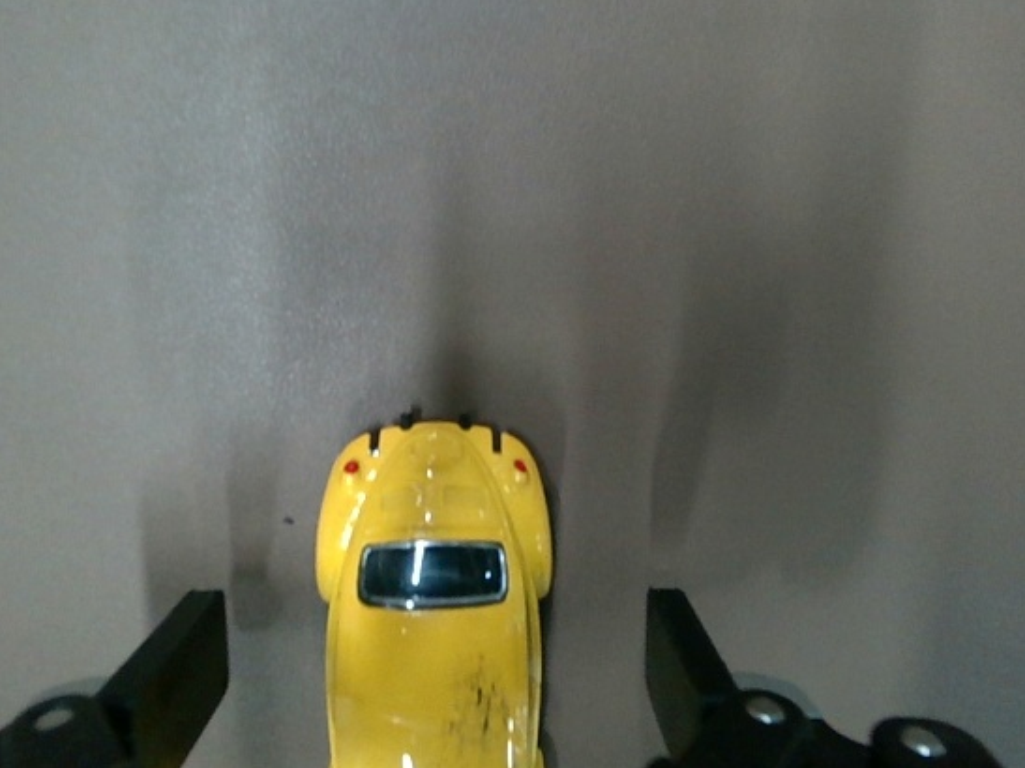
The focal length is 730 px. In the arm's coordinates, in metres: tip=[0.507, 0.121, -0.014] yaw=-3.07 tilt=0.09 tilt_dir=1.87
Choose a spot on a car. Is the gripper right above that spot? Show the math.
Car: pixel (431, 596)
Going straight down, the gripper lands at: (438, 604)
Offset right in the image ≈ 0.002 m
Offset up in the image ≈ 0.024 m
Image right, in the arm's axes = (cos(yaw), sin(yaw)) = (cos(-3.07), sin(-3.07)) = (-0.997, -0.072)
Image up, in the arm's axes = (-sin(yaw), cos(yaw)) = (0.072, -0.997)
Move = offset right × image right + offset up × image up = 0.002 × (-0.997, -0.072) + 0.024 × (0.072, -0.997) = (0.000, -0.024) m
Goal = tip + move = (0.507, 0.121) + (0.000, -0.024) = (0.507, 0.097) m
Distance to move = √(0.000² + (-0.024)²) = 0.024 m
Lined up (within 0.02 m)? 0.024 ≥ 0.02, so no
